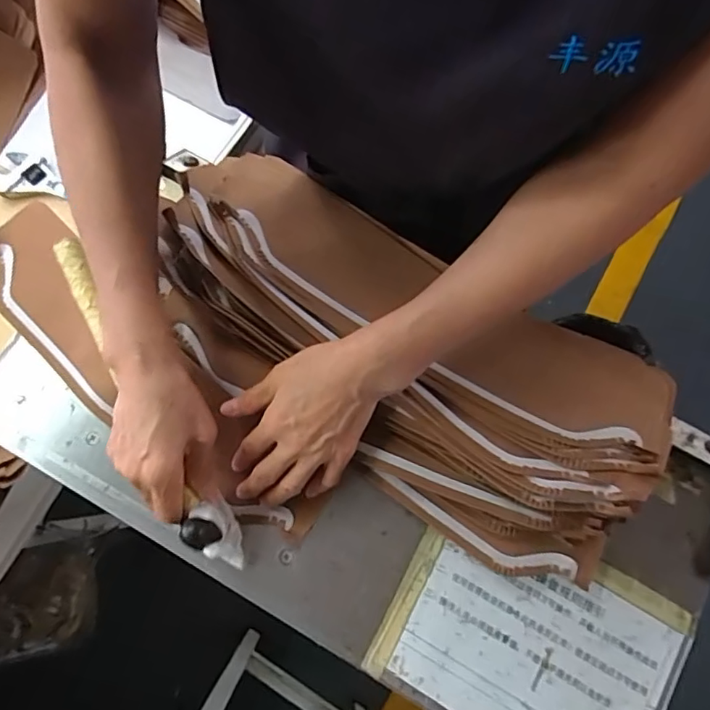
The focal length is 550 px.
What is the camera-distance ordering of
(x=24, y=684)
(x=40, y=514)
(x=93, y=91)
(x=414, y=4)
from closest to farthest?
(x=414, y=4), (x=93, y=91), (x=40, y=514), (x=24, y=684)

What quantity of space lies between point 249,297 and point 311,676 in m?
1.108

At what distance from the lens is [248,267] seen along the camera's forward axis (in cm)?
45.1

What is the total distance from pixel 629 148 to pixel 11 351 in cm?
51.2

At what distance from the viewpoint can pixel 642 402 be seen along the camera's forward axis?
0.469 metres

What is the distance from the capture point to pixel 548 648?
44.8cm

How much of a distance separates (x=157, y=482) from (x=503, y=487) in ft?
0.825

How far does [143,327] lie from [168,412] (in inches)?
2.42

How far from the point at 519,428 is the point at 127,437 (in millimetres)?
292

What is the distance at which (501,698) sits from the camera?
1.442 ft

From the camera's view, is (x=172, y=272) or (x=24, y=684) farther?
(x=24, y=684)

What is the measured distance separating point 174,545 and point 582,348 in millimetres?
395

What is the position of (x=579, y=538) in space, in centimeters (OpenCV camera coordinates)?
(17.9, 14.7, 43.9)

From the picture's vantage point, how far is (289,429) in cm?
40.3

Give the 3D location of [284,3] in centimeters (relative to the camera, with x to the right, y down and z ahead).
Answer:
(-3.7, -18.4, 28.8)

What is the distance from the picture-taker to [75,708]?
50.46 inches

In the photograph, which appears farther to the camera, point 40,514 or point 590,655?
point 40,514

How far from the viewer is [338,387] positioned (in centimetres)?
39.0

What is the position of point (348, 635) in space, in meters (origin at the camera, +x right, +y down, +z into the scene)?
(-0.006, 0.228, 0.447)

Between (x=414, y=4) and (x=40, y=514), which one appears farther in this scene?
(x=40, y=514)

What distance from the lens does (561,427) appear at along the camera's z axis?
17.33 inches

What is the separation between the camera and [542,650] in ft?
1.469

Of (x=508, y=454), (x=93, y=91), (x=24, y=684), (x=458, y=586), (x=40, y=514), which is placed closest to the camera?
(x=93, y=91)
